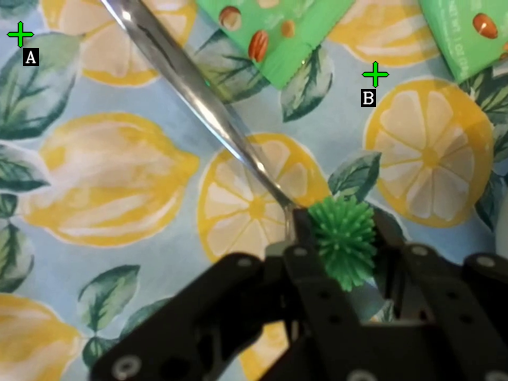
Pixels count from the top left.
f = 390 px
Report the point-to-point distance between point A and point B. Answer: 17.6 centimetres
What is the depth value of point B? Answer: 20.2 centimetres
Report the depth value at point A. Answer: 18.9 centimetres
